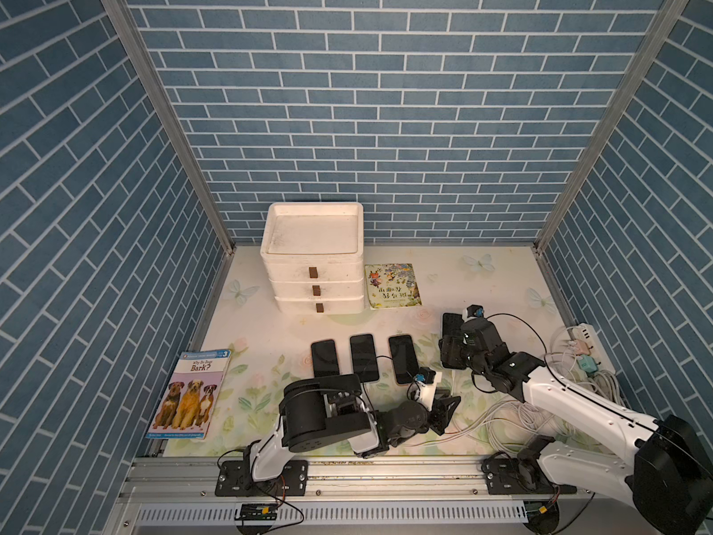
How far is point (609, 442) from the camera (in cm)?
47.2
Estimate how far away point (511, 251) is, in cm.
122.1
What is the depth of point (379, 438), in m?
0.661
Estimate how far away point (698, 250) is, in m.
0.669
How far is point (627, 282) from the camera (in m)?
0.859
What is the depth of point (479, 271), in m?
1.164
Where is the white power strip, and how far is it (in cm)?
(586, 332), 97.9 cm
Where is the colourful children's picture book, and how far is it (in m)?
(391, 285), 1.112 m
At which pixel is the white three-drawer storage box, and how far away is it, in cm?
(312, 253), 86.4 cm
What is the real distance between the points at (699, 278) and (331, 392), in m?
0.767
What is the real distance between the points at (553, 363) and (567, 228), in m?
0.484
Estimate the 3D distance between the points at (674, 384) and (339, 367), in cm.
78.7
